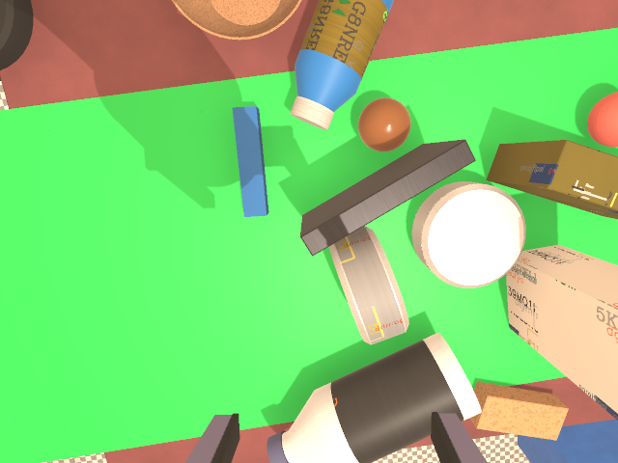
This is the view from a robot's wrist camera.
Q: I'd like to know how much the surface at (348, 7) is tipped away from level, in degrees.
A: about 7 degrees
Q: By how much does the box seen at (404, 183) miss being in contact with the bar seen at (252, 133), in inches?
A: about 1.1 inches
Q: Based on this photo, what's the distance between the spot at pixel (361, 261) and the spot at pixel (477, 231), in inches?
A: about 4.1 inches
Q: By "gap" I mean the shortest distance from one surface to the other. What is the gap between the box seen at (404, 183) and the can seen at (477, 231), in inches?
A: about 0.9 inches
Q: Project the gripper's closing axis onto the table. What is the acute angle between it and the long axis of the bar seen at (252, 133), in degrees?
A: about 87 degrees
